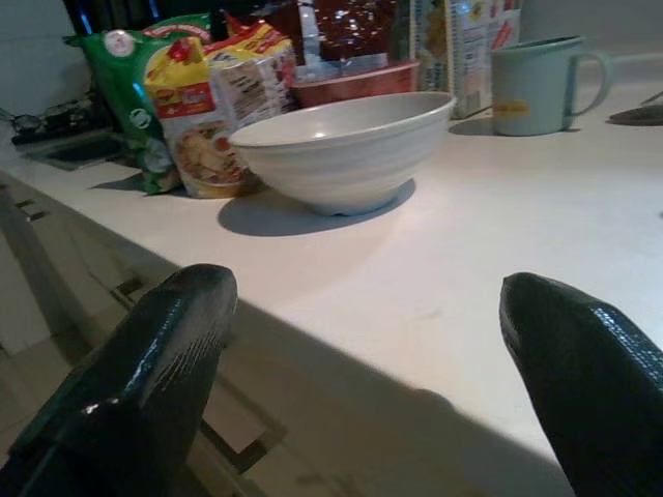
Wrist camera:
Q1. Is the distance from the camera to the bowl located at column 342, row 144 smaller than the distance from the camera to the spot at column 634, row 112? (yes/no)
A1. yes

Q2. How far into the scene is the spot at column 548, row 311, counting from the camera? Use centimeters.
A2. 8.0cm

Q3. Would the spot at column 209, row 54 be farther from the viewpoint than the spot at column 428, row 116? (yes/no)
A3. yes

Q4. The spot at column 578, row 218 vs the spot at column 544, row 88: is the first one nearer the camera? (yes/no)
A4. yes

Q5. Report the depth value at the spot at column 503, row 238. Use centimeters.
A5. 23.7cm

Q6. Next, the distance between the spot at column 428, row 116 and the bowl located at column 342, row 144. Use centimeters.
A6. 5.4cm

